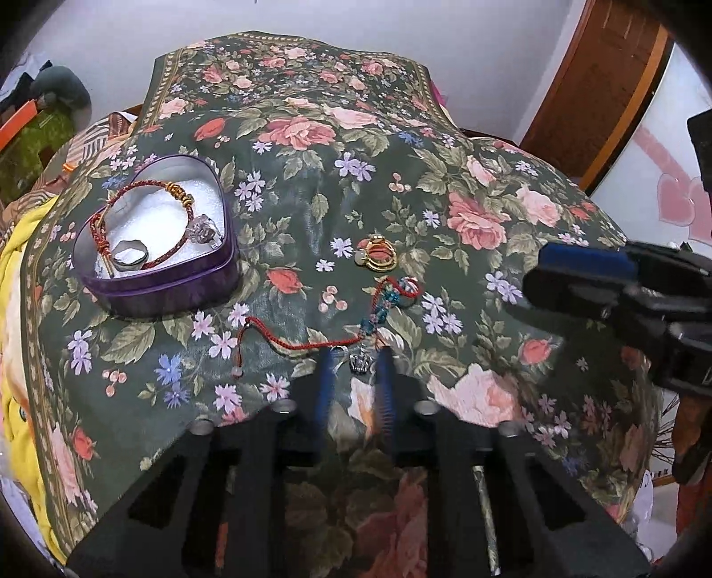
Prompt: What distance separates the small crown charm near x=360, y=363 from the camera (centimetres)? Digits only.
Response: 12.3

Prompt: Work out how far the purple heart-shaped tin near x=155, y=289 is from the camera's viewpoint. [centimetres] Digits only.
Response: 9.9

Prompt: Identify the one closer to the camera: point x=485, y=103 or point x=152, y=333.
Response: point x=152, y=333

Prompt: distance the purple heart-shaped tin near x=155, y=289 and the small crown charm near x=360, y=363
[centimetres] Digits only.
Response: 10.2

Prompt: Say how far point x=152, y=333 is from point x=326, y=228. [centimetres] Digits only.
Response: 11.8

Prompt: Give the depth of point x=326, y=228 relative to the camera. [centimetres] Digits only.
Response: 16.7

